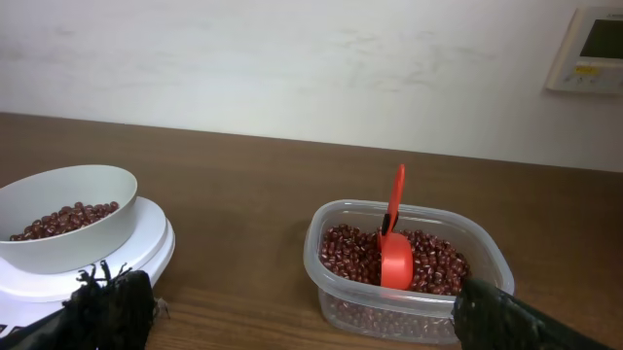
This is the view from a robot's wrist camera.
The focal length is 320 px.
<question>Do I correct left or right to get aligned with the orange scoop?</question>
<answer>right</answer>
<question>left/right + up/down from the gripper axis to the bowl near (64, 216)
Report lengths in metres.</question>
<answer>0.235 to the left, 0.090 down</answer>
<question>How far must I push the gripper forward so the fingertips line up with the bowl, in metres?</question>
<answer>0.183</answer>
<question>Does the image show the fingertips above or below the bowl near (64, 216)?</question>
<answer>below</answer>
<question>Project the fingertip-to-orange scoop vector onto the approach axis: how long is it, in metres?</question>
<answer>0.152</answer>
